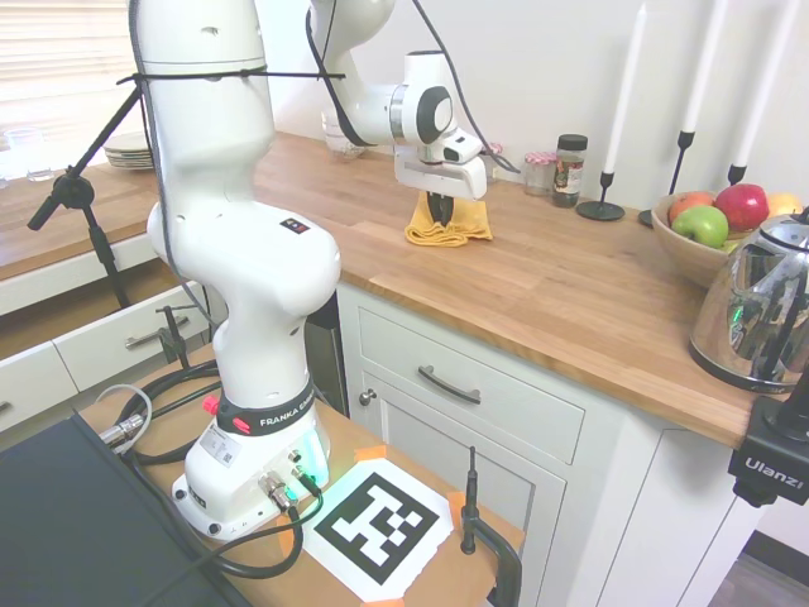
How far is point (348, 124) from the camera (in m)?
0.816
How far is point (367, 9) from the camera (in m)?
0.585
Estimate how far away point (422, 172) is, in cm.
96.0
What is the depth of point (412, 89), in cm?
77.0
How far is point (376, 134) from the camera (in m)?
0.810
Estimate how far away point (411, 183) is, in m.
0.997
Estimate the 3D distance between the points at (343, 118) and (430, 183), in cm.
22.5
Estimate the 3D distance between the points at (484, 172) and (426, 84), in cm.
19.9
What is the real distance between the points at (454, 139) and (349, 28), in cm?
32.0
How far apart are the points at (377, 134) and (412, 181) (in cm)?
19.4
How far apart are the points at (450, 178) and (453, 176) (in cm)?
0.7
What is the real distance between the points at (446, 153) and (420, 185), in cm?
11.9
